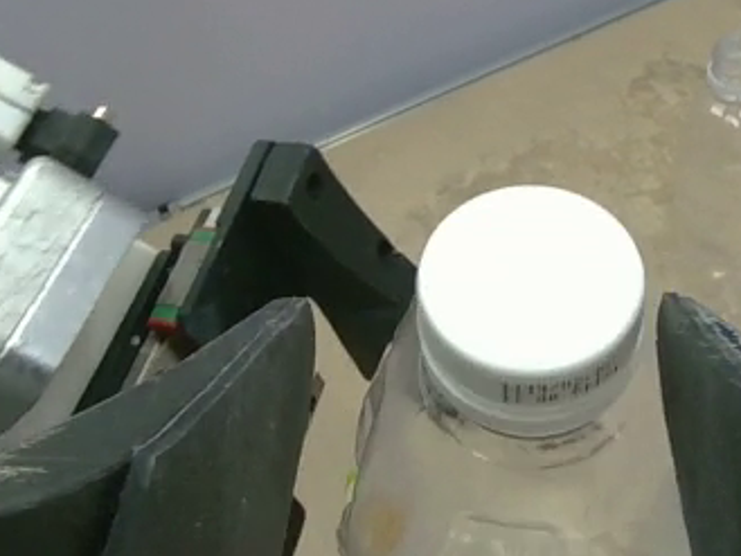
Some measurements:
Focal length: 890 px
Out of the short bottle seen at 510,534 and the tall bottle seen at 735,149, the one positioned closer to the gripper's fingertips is the short bottle.
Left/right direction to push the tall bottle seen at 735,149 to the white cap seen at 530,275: left.
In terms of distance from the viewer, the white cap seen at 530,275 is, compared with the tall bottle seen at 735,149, closer.
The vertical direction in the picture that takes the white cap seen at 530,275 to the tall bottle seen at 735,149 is up.
